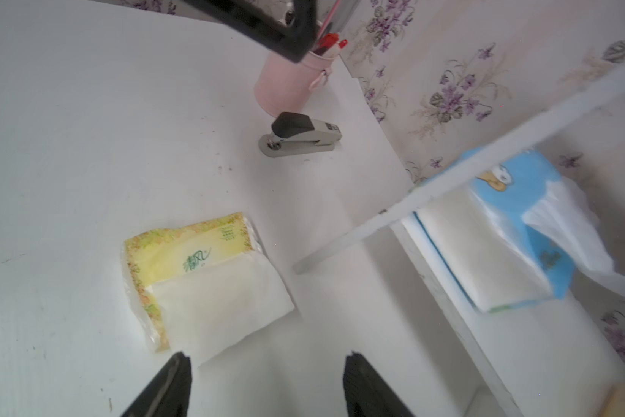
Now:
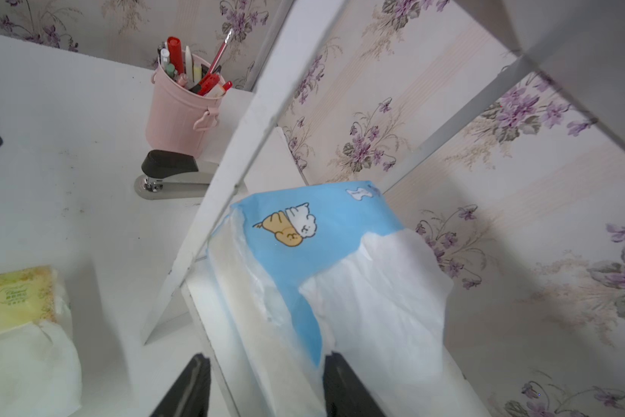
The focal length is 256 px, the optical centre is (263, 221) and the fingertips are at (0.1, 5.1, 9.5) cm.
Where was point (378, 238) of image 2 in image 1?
[551, 184]
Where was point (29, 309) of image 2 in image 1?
[238, 243]
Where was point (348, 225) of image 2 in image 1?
[533, 174]
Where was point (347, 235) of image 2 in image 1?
[535, 182]
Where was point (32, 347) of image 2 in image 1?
[252, 268]
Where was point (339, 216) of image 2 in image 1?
[524, 168]
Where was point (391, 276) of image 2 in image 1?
[566, 211]
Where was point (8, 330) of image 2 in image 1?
[232, 257]
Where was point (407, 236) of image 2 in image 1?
[567, 182]
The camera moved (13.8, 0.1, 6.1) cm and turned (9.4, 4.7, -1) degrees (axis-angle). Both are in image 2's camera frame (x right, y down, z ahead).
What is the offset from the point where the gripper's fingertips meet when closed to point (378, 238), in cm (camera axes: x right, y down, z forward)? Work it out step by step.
Same point in image 1: (551, 184)
Lens distortion: small
With the camera's turn undone = (551, 184) rotated by (-9.4, -4.7, 1) degrees = (506, 232)
Disparity in x = 506 - 378 = 128 px
Pixels from centre = 506 - 263 = 243 px
Depth = (focal length * move right - pixels from centre * move ahead) / disparity = (256 * 13.8 - 243 * 6.1) / 128 = (3532.8 - 1482.3) / 128 = 2050.5 / 128 = 16.0 cm
Right of the camera = (x - centre x) * depth / focal length = (378 - 263) * 16.0 / 256 = 7.2 cm
Down from the camera = (y - centre y) * depth / focal length = (238 - 221) * 16.0 / 256 = 1.1 cm
From the fingertips = (right, down, depth) - fingertips = (7.2, 1.1, 16.0) - (0.1, 5.1, 9.5) = (7.1, -4.0, 6.5) cm
Between the fingers? no
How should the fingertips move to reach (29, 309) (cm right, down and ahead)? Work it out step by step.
Same point in image 1: (238, 243)
Lens distortion: small
With the camera's turn undone = (238, 243) rotated by (-9.4, -4.7, 1) degrees = (215, 286)
Disparity in x = 215 - 29 = 186 px
Pixels from centre = 215 - 263 = -48 px
Depth = (focal length * move right - pixels from centre * move ahead) / disparity = (256 * 13.8 - (-48) * 6.1) / 186 = (3532.8 - (-292.8)) / 186 = 3825.6 / 186 = 20.6 cm
Right of the camera ~ -19.0 cm
Down from the camera ~ 6.6 cm
From the fingertips = (right, down, depth) - fingertips = (-19.0, 6.6, 20.6) - (0.1, 5.1, 9.5) = (-19.1, 1.5, 11.1) cm
Between the fingers? no
